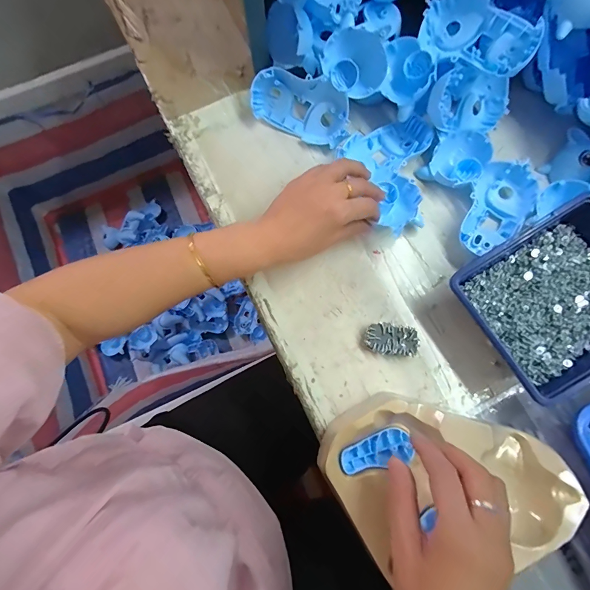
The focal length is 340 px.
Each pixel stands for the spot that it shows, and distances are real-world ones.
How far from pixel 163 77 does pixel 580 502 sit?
640 millimetres

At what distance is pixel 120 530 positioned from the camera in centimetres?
18.8

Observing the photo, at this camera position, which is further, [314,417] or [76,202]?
[76,202]

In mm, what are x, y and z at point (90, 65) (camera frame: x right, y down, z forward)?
(-488, -547, 820)

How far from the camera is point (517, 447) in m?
0.324

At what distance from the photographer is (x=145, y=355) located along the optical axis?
0.991 meters

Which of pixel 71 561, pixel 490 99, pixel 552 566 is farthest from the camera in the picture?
pixel 490 99

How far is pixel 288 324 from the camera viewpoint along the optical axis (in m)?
0.378

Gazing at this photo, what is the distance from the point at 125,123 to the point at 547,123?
3.312 ft

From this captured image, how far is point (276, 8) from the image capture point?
1.269ft

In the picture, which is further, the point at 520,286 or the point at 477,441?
the point at 520,286

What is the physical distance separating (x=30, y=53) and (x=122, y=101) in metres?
0.407

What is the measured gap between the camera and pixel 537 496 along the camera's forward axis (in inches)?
11.82

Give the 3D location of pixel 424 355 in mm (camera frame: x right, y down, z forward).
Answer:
(139, 65, 368)

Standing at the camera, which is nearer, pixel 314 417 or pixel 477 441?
pixel 477 441

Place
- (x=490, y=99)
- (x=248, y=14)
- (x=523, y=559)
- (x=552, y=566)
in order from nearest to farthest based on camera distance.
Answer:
1. (x=523, y=559)
2. (x=552, y=566)
3. (x=248, y=14)
4. (x=490, y=99)

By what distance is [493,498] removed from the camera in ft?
0.773

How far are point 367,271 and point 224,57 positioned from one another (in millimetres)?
344

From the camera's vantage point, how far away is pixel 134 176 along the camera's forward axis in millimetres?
1179

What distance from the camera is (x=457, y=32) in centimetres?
38.0

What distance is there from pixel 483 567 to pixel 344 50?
0.477 meters

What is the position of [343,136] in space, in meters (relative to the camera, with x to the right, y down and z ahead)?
(0.059, -0.190, 0.413)

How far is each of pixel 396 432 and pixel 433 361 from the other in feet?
0.283
